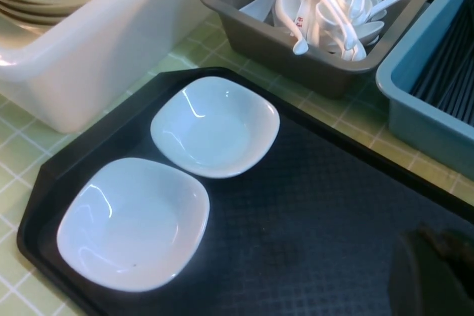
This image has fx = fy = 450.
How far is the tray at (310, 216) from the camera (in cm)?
44.1
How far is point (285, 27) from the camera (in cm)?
49.8
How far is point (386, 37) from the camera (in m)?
0.46
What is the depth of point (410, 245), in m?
0.10
